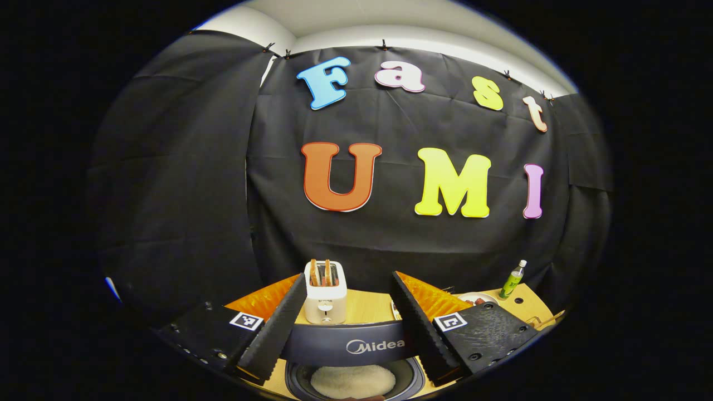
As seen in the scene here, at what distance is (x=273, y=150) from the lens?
62.1 centimetres

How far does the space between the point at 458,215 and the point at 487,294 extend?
43.7 centimetres

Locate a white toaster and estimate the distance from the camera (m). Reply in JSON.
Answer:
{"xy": [326, 292], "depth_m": 0.386}

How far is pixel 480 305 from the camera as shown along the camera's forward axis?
0.216ft

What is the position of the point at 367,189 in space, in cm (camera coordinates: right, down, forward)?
(3.9, -5.7, 64.1)

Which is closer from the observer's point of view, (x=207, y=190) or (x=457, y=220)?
(x=207, y=190)

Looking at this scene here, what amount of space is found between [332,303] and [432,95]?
901 mm

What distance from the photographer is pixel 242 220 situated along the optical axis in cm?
60.2

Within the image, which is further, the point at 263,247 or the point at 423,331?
the point at 263,247

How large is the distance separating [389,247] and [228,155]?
0.741m

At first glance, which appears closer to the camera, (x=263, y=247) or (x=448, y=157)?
(x=448, y=157)

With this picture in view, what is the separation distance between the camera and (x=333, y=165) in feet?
2.096

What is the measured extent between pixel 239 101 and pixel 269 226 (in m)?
0.631

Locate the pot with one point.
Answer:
(352, 381)

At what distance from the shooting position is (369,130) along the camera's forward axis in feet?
2.037

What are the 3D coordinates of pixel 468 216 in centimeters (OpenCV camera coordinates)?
(44.3, 6.1, 60.6)

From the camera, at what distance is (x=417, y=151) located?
2.022 feet

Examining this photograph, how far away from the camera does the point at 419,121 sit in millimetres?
598

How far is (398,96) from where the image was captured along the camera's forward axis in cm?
58.8
